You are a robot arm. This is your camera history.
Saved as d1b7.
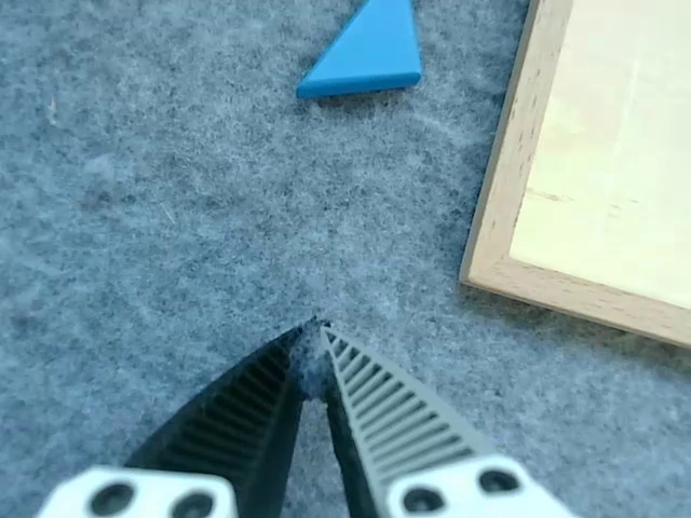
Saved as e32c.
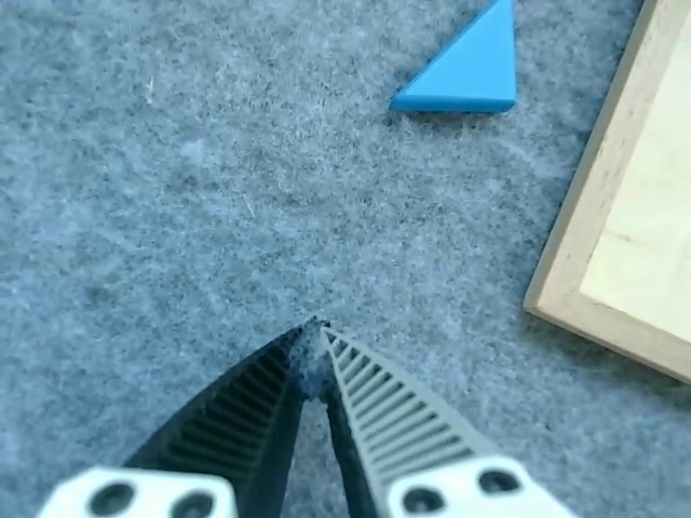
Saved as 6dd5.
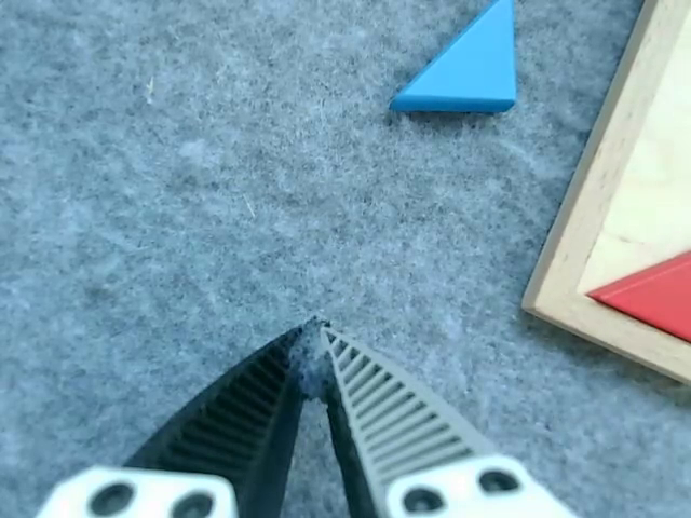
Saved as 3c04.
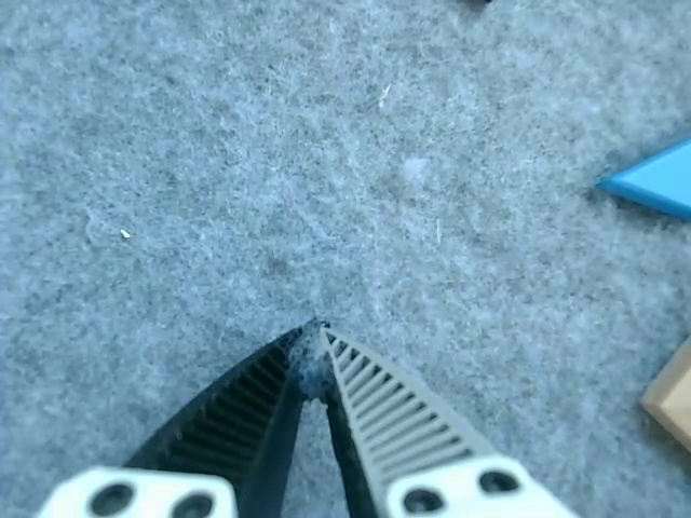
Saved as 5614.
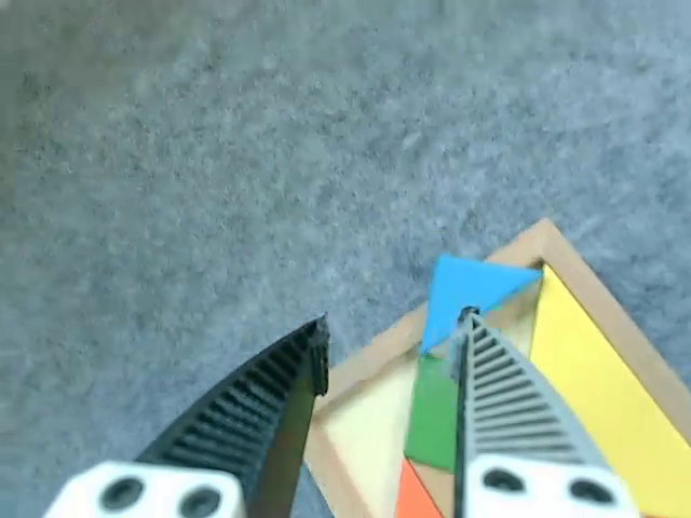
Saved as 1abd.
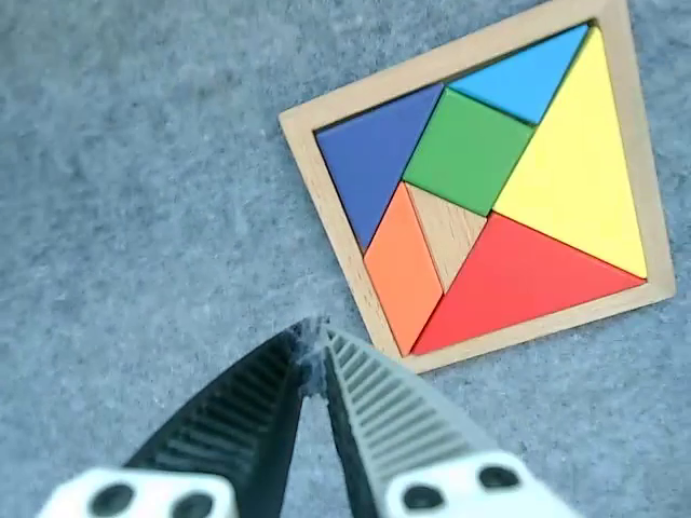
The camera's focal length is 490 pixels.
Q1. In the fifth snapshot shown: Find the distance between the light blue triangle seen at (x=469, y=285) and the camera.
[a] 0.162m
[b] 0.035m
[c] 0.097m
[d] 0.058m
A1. a

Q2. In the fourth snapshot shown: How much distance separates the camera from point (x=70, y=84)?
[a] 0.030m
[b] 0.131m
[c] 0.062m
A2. b

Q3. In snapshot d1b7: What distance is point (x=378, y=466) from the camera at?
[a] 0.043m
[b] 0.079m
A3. b

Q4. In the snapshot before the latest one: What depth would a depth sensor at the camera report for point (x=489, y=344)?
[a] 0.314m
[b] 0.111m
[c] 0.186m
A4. b

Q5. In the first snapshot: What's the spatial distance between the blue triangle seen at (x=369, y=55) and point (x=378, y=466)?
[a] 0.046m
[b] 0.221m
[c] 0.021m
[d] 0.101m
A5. d

